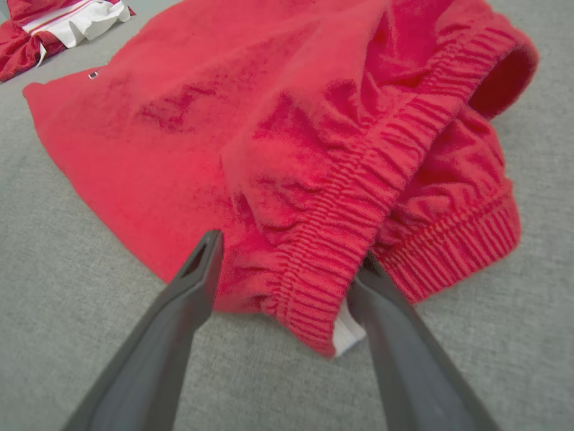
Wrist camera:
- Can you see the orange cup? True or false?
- False.
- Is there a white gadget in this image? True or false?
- False.
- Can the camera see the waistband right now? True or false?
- True.
